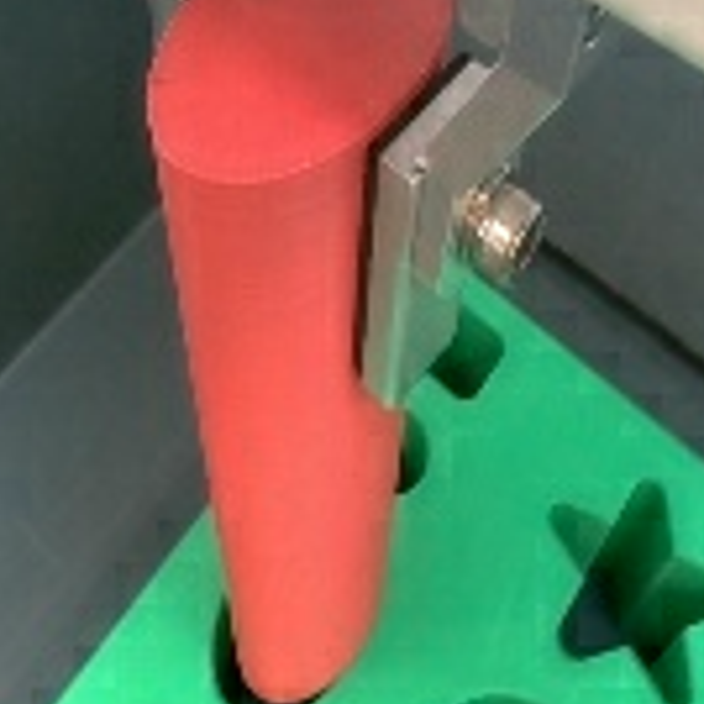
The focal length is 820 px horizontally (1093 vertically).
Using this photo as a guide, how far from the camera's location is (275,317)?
12.1 centimetres

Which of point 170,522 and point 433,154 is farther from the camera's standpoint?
point 170,522

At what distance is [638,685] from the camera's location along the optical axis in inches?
9.43

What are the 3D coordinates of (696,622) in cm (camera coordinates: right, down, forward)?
(11.1, 6.6, 27.2)

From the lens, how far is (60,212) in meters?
0.329

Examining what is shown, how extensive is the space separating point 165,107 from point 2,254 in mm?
230

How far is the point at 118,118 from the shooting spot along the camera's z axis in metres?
0.339

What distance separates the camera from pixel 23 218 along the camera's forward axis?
1.033 feet

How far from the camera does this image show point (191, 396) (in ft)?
1.079

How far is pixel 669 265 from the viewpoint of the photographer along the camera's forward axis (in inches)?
13.81

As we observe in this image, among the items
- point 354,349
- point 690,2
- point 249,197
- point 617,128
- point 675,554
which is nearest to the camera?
point 690,2

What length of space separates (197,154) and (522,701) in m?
0.175

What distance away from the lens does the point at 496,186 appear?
0.110 meters

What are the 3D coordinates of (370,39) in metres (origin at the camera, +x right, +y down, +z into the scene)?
(0.002, -0.032, 0.114)

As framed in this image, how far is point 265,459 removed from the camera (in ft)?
0.470

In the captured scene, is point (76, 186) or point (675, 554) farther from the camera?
point (76, 186)

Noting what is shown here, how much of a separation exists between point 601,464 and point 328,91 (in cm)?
18.9

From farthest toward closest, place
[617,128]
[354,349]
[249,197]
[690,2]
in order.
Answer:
[617,128] → [354,349] → [249,197] → [690,2]

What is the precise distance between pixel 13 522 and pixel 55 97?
0.124 metres

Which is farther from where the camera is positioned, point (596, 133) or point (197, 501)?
point (596, 133)

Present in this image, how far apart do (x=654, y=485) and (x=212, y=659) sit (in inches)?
5.77

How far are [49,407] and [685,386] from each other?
0.259 meters

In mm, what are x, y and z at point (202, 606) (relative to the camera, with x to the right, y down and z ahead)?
(-45, 57, 238)
